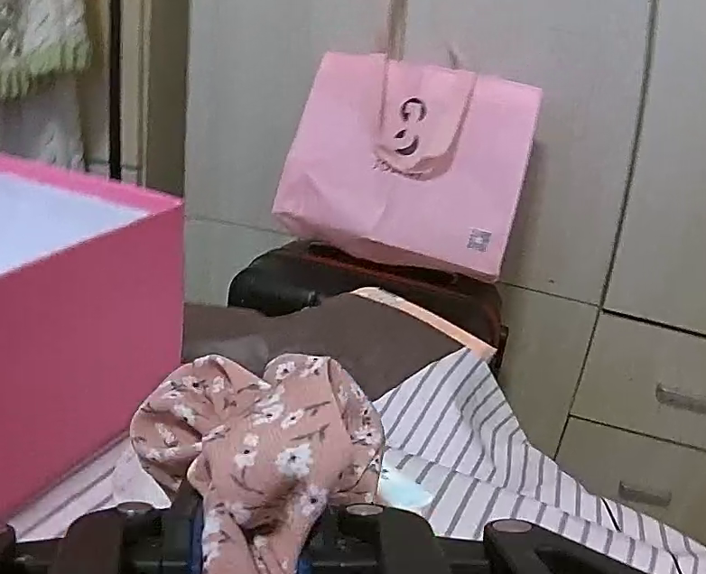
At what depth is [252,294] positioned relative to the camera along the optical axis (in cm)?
90.8

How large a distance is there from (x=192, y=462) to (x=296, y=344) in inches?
14.69

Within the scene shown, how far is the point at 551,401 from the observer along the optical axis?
1.064 metres

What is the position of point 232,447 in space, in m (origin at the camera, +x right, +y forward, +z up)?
(-0.020, 0.109, -0.027)

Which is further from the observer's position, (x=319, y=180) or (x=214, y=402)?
(x=319, y=180)

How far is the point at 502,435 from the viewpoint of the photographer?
0.478 meters

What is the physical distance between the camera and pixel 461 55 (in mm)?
925

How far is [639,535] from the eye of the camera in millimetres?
320

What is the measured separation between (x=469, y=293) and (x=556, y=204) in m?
0.199

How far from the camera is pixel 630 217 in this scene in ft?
3.051

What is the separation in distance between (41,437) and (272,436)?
0.202 meters

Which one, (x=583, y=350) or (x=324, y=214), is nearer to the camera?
(x=324, y=214)

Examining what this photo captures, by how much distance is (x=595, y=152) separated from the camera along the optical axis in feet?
3.000

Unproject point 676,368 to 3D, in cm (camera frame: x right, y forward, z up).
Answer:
(51.9, 98.0, -11.9)

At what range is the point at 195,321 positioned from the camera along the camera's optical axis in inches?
20.25

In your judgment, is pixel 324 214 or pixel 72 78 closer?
pixel 324 214

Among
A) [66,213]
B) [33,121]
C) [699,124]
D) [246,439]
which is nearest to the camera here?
[246,439]

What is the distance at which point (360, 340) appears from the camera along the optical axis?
0.510 metres

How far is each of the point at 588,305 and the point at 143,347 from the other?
81.7 cm

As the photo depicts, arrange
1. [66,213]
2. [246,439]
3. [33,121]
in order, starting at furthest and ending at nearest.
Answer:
[33,121] → [66,213] → [246,439]

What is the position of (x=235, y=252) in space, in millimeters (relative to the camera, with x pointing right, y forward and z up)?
(-201, 1147, 60)

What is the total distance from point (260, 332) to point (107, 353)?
0.707 ft

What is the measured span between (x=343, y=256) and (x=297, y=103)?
25.7 cm
